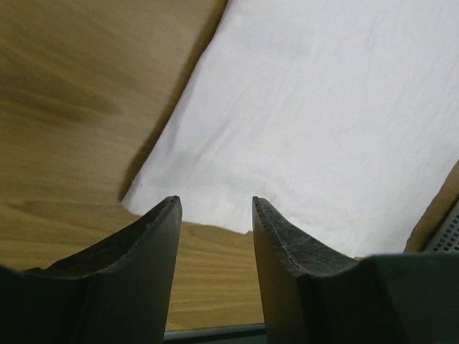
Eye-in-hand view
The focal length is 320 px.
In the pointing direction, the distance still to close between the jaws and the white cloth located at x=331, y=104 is 0.14 m.
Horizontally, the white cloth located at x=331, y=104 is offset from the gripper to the right.
